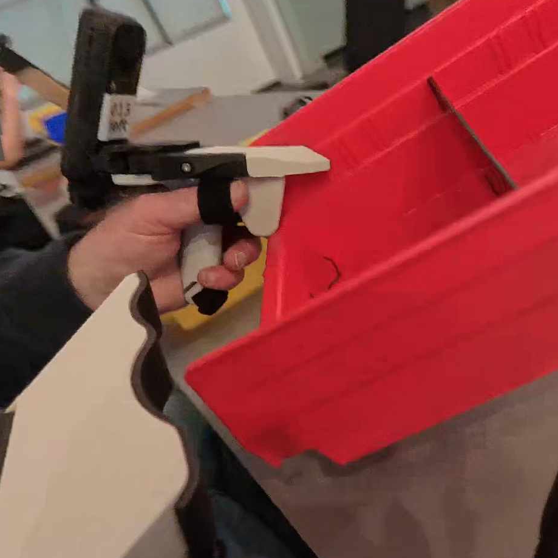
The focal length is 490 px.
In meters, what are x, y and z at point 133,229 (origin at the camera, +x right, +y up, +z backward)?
(-0.090, 0.031, -0.351)

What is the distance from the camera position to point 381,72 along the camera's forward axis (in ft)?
1.03

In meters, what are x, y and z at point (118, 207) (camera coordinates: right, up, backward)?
(-0.101, 0.046, -0.360)

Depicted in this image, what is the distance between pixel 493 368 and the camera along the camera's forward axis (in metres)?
0.18

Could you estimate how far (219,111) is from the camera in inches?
66.03

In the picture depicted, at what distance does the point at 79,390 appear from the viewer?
0.308 feet

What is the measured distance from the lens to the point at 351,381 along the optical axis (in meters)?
0.18

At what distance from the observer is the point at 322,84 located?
4.81 m

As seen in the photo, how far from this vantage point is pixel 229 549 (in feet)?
1.17

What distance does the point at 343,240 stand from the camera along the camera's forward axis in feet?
1.21

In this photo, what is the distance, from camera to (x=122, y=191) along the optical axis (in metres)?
0.38

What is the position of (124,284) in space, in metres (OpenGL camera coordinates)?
(-0.035, -0.002, -0.128)
